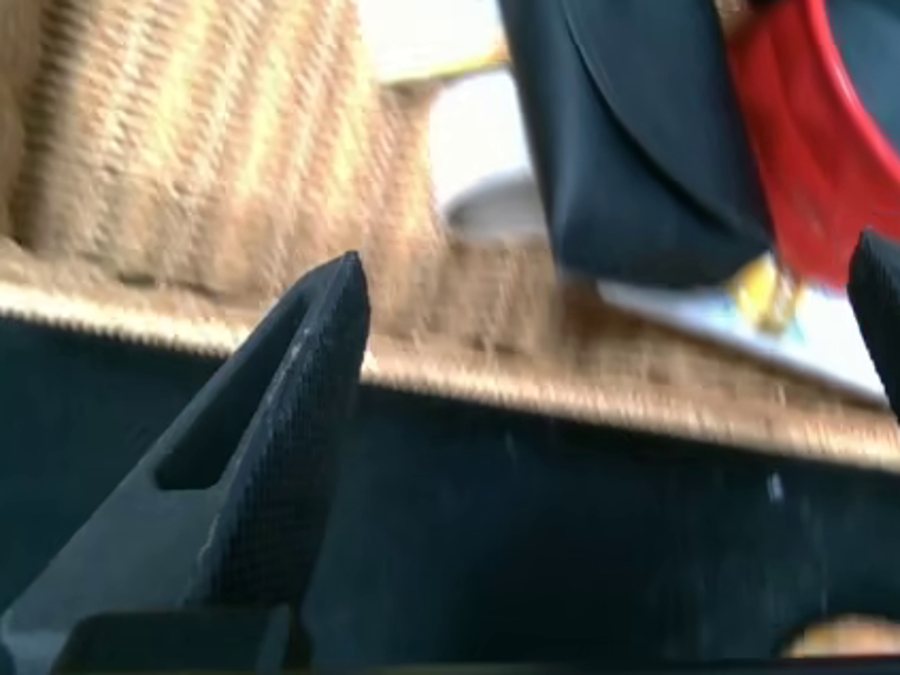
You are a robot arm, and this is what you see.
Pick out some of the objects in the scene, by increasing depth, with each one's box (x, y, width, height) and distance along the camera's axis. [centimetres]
1. white cup: [428, 68, 119, 175], 21.9 cm
2. white packet: [598, 283, 287, 119], 25.6 cm

